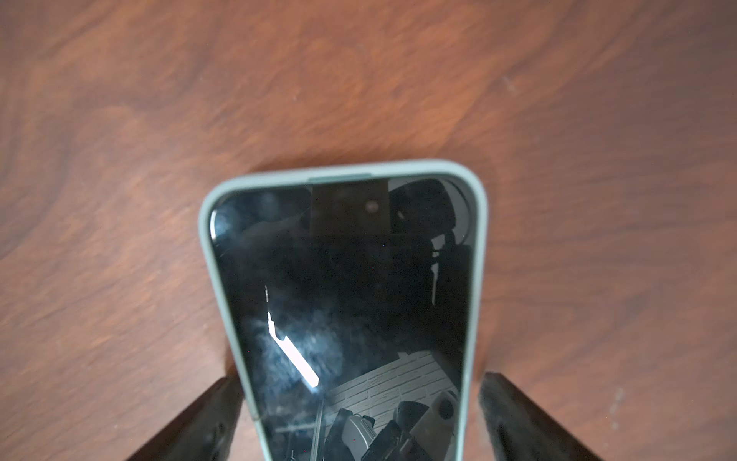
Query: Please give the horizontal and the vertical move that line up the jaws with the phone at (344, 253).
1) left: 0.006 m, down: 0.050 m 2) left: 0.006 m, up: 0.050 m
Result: 2
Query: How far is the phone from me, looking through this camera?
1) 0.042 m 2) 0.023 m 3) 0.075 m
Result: 3
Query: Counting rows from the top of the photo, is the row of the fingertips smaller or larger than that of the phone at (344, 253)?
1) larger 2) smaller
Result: 1
